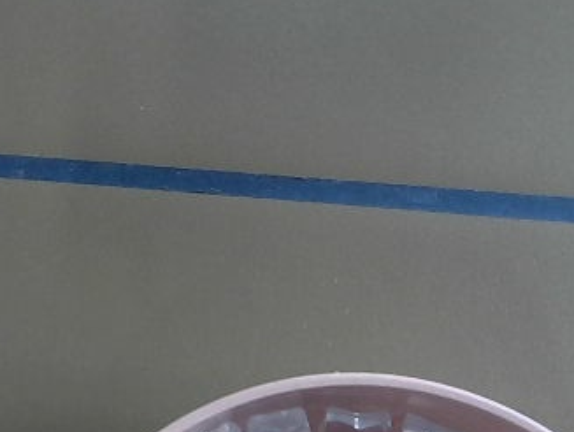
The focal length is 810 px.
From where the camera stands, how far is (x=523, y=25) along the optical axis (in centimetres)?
34.2

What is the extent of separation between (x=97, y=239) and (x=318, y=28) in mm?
127

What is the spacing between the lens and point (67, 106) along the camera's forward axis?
339 millimetres

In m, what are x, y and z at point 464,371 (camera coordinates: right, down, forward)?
(0.070, 0.062, 0.328)

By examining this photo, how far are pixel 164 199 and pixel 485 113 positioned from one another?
0.136m

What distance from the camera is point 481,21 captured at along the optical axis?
342 millimetres

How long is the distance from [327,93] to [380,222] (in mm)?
57

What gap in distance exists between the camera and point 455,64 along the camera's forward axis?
0.341 metres

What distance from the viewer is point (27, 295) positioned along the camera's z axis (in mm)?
332

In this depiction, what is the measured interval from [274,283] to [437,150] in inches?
3.38

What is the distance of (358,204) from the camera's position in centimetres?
33.5

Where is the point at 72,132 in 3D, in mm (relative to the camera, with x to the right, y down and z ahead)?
(-90, -35, 338)

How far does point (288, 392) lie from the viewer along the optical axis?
23.4 centimetres

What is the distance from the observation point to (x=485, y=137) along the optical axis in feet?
1.107

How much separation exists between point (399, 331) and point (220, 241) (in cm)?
8.1

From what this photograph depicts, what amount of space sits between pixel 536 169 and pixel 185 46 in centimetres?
15.2

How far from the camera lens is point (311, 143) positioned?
0.338 m

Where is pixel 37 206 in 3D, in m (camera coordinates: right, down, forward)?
(-0.105, -0.004, 0.335)
